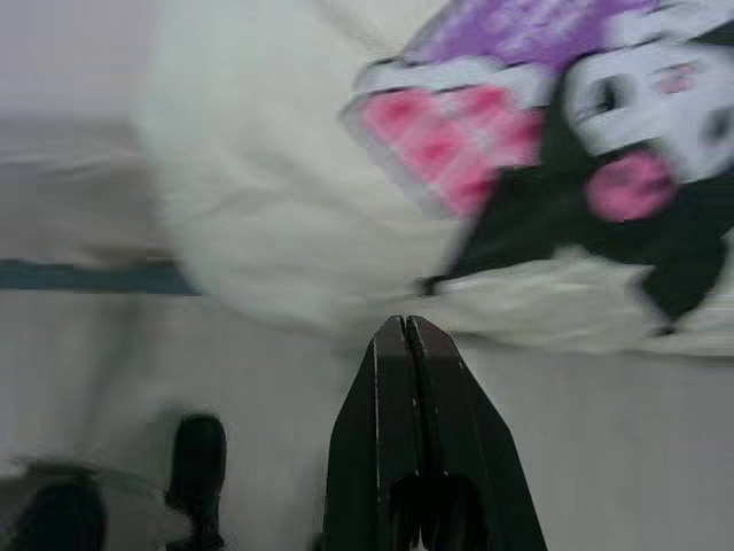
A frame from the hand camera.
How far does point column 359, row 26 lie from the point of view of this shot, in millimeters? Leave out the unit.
268
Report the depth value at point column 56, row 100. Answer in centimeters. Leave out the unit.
31
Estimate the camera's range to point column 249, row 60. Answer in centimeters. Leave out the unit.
27
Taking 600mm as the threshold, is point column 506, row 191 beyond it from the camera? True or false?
false
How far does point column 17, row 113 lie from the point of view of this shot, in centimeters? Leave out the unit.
32
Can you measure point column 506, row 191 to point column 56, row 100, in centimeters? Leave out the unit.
30
